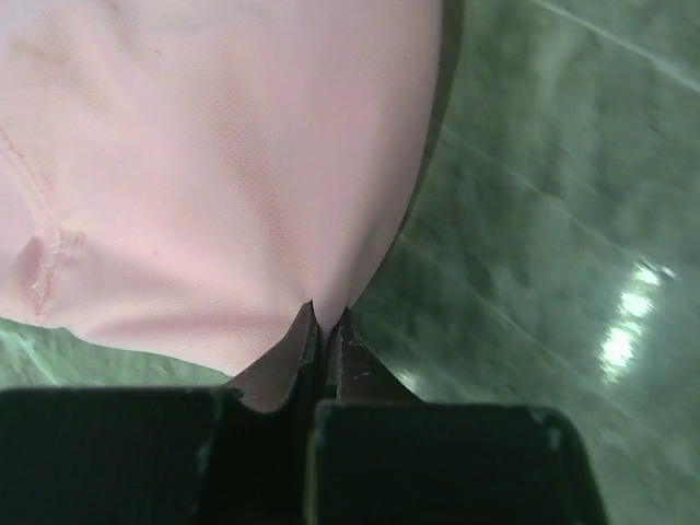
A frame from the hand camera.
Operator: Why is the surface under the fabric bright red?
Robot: It isn't red; it's green with pale veins.
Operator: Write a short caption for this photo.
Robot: Gripper pinching pale fabric over a glossy green surface
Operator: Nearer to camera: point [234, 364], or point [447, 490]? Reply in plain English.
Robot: point [447, 490]
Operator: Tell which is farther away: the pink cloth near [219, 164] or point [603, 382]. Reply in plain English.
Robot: The farther one is the pink cloth near [219, 164].
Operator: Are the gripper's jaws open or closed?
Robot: The jaws are closed, pinching the fabric between their tips.
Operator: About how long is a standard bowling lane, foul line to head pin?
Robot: 60 feet (about 18.3 m)
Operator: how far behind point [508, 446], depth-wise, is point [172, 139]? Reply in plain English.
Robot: 5.1 inches, approximately.
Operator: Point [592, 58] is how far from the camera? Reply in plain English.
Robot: It's about 4.3 inches away.
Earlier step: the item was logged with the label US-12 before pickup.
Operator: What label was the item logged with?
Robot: US-12
